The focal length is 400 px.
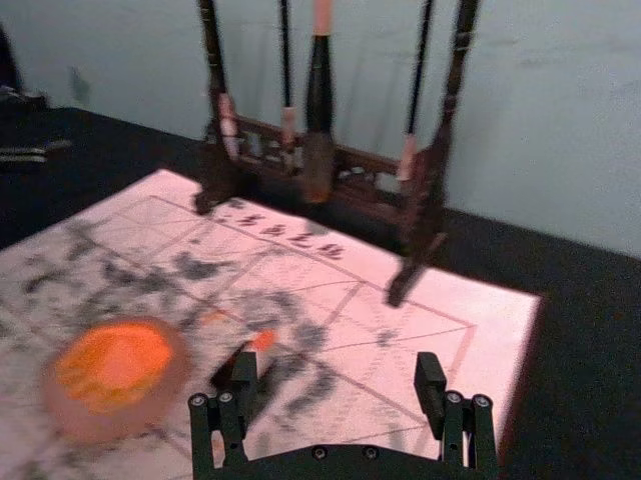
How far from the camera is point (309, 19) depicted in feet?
1.438

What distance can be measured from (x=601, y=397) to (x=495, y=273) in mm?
128

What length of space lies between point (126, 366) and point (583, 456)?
11.76 inches

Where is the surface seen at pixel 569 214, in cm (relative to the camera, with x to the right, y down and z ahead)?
(25.3, -2.6, 39.4)

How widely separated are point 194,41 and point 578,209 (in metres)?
0.517

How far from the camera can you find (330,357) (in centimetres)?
29.6

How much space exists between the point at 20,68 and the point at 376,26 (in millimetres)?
813

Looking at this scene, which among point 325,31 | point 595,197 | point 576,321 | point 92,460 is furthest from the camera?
point 595,197

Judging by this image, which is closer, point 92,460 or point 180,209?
point 92,460

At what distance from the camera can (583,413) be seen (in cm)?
25.6

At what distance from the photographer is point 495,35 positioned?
352 mm

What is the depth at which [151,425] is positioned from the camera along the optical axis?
25.5 cm

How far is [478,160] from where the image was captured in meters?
0.415

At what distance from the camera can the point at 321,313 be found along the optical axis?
33.0cm

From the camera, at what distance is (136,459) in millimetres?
240

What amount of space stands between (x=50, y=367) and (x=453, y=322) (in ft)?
0.999

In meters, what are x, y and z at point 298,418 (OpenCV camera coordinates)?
(-0.013, 0.118, 0.259)

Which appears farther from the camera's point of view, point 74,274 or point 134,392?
point 74,274

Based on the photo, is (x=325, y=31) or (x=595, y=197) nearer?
(x=325, y=31)

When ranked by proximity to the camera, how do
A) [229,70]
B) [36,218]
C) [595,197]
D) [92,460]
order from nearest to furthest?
1. [92,460]
2. [595,197]
3. [36,218]
4. [229,70]

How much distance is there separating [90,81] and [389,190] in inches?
23.57

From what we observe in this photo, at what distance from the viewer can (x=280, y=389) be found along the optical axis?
27.6cm

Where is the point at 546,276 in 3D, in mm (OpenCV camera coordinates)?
(209, 33, 359)
